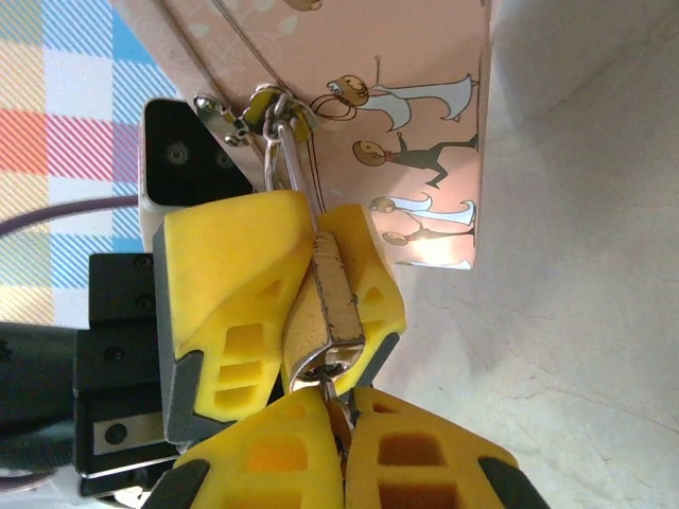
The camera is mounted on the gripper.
Judge whether the padlock at (331, 308) lies more than 6 cm away from the camera. (yes/no)
=> Yes.
Judge whether the surface at (56, 269) lies more than 30 cm away from the camera. (yes/no)
=> Yes.
Judge whether the key at (331, 389) lies more than 5 cm away from the camera. (yes/no)
=> Yes.
Judge whether the surface at (485, 401) lies more than 20 cm away from the camera. (yes/no)
=> Yes.
Judge whether the surface at (576, 242) lies more than 15 cm away from the camera. (yes/no)
=> Yes.
